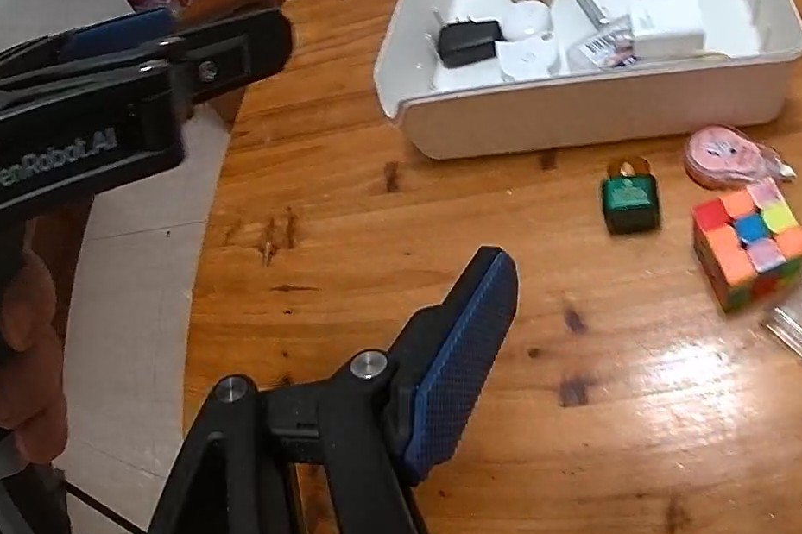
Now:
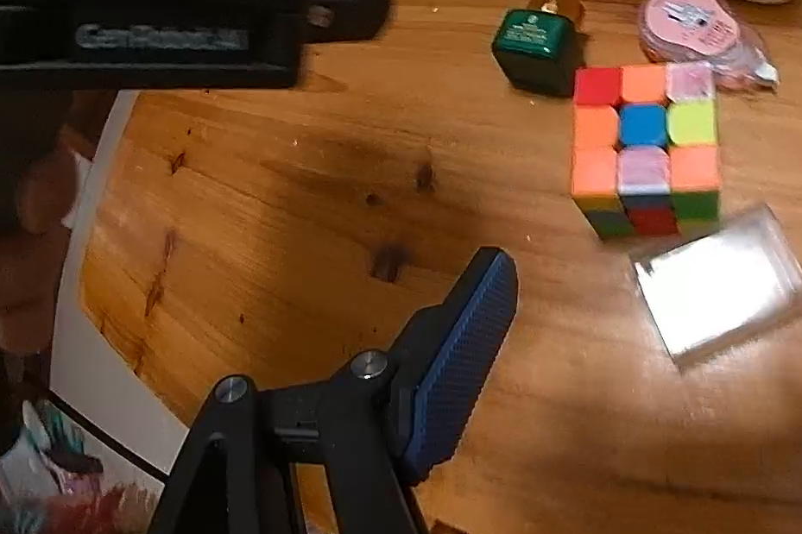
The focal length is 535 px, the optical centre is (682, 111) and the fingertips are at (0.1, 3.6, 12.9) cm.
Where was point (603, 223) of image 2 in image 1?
[734, 300]
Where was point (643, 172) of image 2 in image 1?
[766, 255]
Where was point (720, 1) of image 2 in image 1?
[737, 131]
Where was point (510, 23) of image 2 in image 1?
[611, 190]
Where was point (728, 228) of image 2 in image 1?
out of view
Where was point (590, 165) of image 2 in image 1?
[732, 263]
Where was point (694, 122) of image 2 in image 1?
[780, 216]
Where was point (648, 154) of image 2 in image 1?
[763, 244]
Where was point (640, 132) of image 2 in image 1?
[752, 233]
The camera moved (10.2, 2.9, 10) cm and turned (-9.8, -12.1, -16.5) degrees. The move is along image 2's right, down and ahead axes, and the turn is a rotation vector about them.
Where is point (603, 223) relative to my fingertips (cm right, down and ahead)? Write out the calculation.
Match in image 1: (734, 300)
Lens distortion: small
Corrected for the turn = (734, 300) rotated by (9.8, 12.1, 16.5) degrees = (802, 230)
Parallax in x = 802 − 603 = 199 px
Pixels from centre = 802 − 682 = 120 px
Depth = (focal length × move right − pixels from centre × move ahead) ÷ parallax = (535 × 10.2 − 120 × 10) ÷ 199 = (5457 − 1200) ÷ 199 = 4257 ÷ 199 = 21.4 cm
Right of the camera = (x − centre x) × depth ÷ focal length = (603 − 682) × 21.4 ÷ 535 = -3.2 cm
Down from the camera = (y − centre y) × depth ÷ focal length = (223 − 111) × 21.4 ÷ 535 = 4.5 cm
Offset = (right, down, depth) − fingertips = (-3.2, 4.5, 21.4) − (0.1, 3.6, 12.9) = (-3.3, 0.9, 8.5) cm
Between the fingers? no
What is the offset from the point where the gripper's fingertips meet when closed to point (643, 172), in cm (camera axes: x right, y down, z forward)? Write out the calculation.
Match in image 1: (766, 255)
Lens distortion: small
Corrected for the turn = (766, 255) rotated by (9.8, 12.1, 16.5) degrees = (848, 200)
Parallax in x = 848 − 643 = 205 px
Pixels from centre = 848 − 682 = 166 px
Depth = (focal length × move right − pixels from centre × move ahead) ÷ parallax = (535 × 10.2 − 166 × 10) ÷ 205 = (5457 − 1660) ÷ 205 = 3797 ÷ 205 = 18.5 cm
Right of the camera = (x − centre x) × depth ÷ focal length = (643 − 682) × 18.5 ÷ 535 = -1.3 cm
Down from the camera = (y − centre y) × depth ÷ focal length = (172 − 111) × 18.5 ÷ 535 = 2.1 cm
Offset = (right, down, depth) − fingertips = (-1.3, 2.1, 18.5) − (0.1, 3.6, 12.9) = (-1.4, -1.5, 5.6) cm
Between the fingers? no
